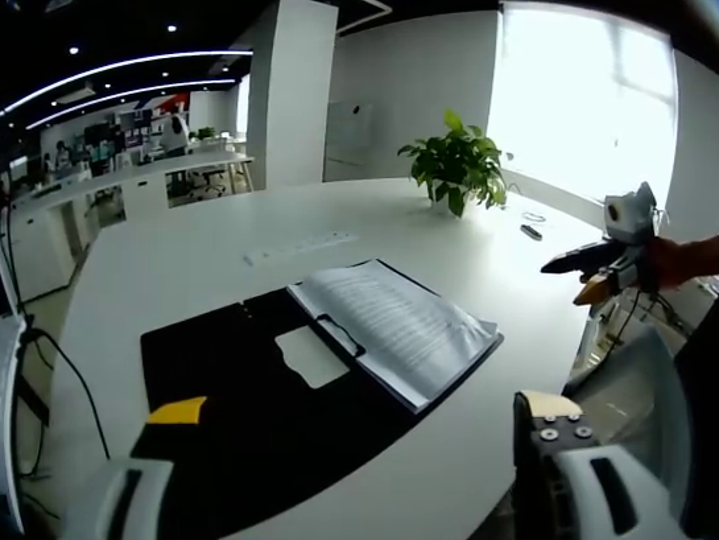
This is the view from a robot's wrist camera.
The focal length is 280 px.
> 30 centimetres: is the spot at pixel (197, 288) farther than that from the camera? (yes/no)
Yes.
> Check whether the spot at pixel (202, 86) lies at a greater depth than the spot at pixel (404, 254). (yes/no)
Yes.
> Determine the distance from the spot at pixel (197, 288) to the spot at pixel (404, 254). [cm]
Approx. 45.4 centimetres.
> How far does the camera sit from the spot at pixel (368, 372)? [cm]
Approx. 32.5 centimetres.
